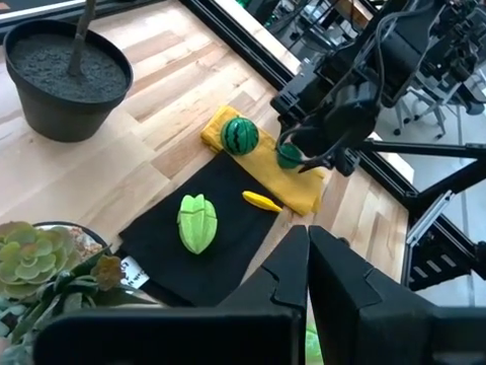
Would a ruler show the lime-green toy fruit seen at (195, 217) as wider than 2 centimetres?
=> yes
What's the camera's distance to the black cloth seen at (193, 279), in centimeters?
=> 39.8 centimetres
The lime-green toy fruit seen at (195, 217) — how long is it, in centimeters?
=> 7.5 centimetres
